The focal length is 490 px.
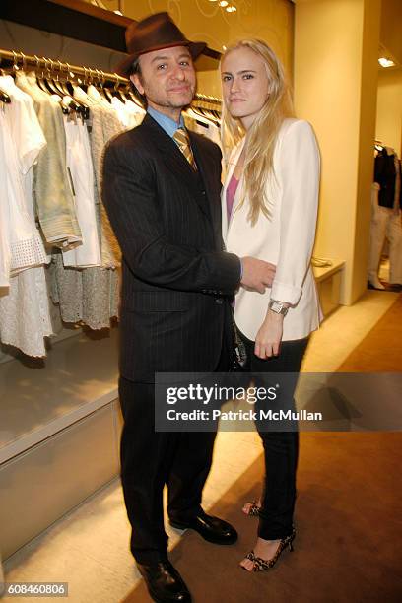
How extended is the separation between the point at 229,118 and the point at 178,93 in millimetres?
262

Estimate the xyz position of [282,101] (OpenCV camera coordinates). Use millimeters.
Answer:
(205, -503, 1233)

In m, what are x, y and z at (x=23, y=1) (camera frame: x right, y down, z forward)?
(-0.59, -0.99, 1.62)

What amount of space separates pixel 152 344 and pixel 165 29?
79 cm

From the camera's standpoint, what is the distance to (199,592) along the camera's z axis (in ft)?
4.80

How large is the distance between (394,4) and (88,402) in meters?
5.23

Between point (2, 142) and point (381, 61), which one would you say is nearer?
point (2, 142)

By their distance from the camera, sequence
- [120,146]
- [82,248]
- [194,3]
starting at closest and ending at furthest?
1. [120,146]
2. [82,248]
3. [194,3]

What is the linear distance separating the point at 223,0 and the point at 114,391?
8.98 ft

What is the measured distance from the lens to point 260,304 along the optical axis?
52.0 inches

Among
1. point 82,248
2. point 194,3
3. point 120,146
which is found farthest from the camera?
point 194,3

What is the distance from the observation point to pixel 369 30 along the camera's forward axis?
3.93m

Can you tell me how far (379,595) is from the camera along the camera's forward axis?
1433 millimetres

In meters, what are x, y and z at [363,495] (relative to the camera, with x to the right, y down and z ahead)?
(0.62, 0.74, 1.88)

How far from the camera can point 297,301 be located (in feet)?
4.01

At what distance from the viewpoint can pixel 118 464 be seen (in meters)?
2.01

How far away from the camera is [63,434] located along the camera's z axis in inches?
68.3

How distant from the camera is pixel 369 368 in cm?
303

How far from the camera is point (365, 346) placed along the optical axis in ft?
11.1

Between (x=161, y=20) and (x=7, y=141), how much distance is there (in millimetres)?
589

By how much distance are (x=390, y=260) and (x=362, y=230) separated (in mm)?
822

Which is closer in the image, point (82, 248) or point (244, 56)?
point (244, 56)
